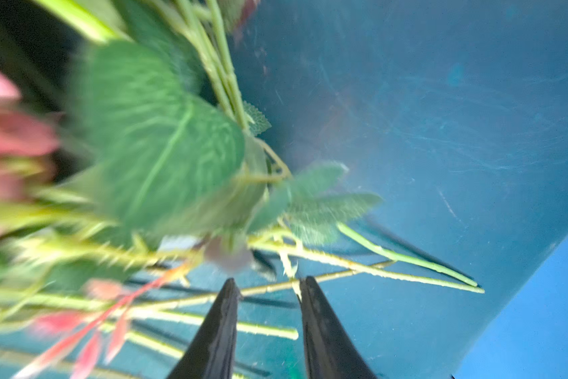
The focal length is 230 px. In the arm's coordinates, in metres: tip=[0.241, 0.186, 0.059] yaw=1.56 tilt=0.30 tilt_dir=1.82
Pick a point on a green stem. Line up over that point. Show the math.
Green stem: pixel (395, 256)
Spot straight below the gripper: (240, 220)
Error right in the image ≈ 0.142 m
Error up in the image ≈ -0.063 m
Image right, in the arm's axes = (cos(yaw), sin(yaw)) = (cos(1.56), sin(1.56)) = (0.011, 1.000)
Image up, in the arm's axes = (-sin(yaw), cos(yaw)) = (-1.000, 0.011)
Move = error right * image right + error up * image up = 0.142 * (0.011, 1.000) + (-0.063) * (-1.000, 0.011) = (0.065, 0.141) m
Target = tip + move = (0.241, 0.186) + (0.065, 0.141) = (0.306, 0.327) m
Length of the move = sqrt(0.065^2 + 0.141^2) = 0.155 m
Lined up before the move (within 0.02 m)? 0.155 >= 0.02, so no
